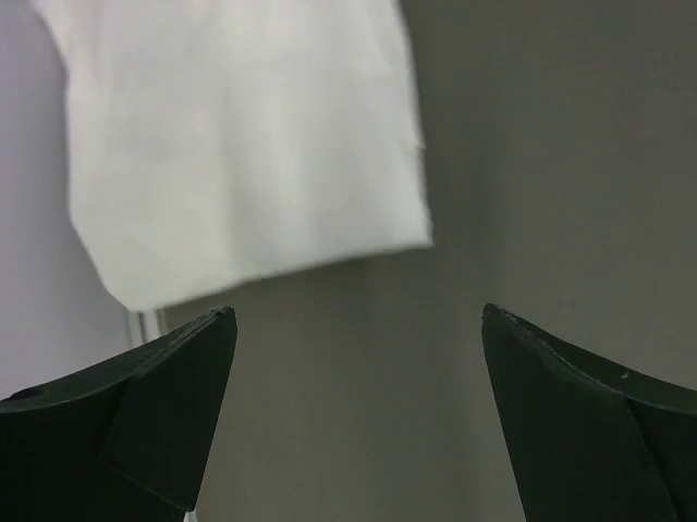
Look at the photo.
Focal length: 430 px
| the cloth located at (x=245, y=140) distance from fingertips | 16.3 cm |
